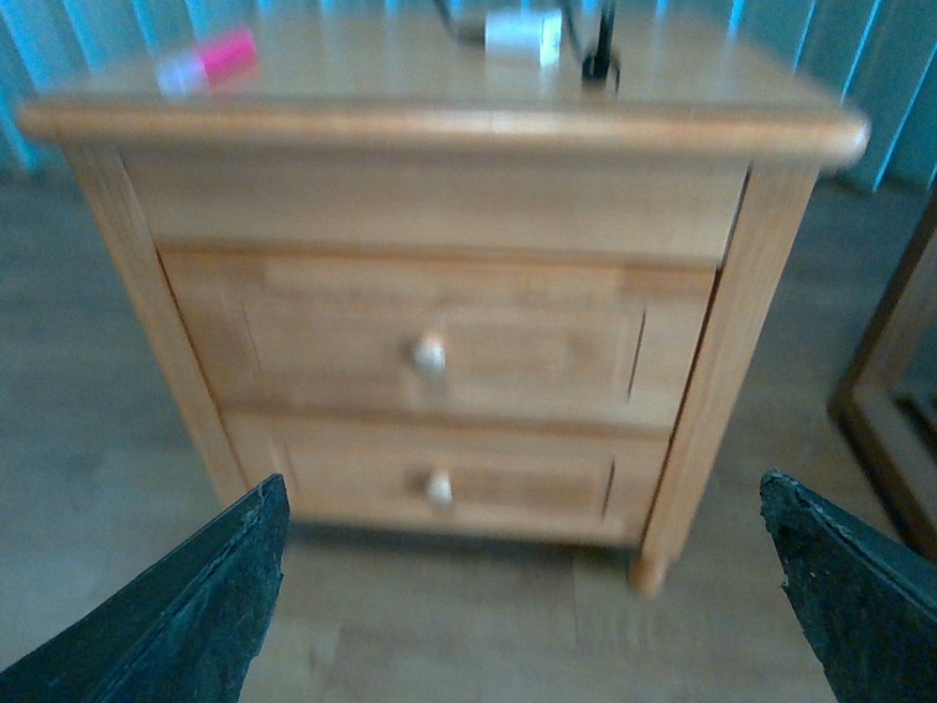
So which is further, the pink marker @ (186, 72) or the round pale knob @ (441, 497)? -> the round pale knob
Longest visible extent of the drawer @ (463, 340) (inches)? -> 14.6 in
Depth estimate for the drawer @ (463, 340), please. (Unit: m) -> 0.420 m
